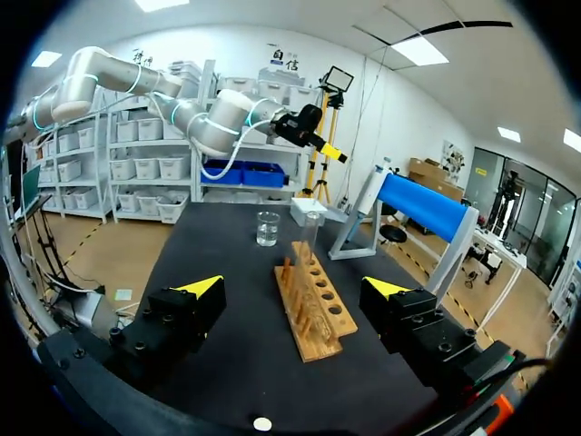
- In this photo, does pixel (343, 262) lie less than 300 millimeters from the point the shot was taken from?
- No.
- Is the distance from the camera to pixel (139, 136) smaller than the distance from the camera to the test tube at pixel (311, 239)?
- No.
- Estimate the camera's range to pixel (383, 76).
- 2254 millimeters.
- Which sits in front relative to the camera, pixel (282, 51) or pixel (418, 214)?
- Pixel (418, 214).
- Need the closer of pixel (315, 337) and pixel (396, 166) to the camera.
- Pixel (315, 337).
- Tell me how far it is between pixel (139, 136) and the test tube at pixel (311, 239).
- 2200 millimeters.
